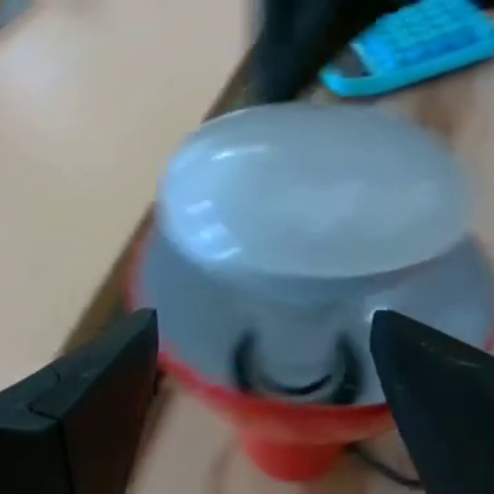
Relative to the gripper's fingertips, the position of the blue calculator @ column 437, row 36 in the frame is higher.
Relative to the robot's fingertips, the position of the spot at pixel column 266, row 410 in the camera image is lower.
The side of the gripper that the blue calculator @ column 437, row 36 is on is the right.
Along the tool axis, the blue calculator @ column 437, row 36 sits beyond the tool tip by 0.334m.
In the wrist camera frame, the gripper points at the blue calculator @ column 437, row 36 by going up.
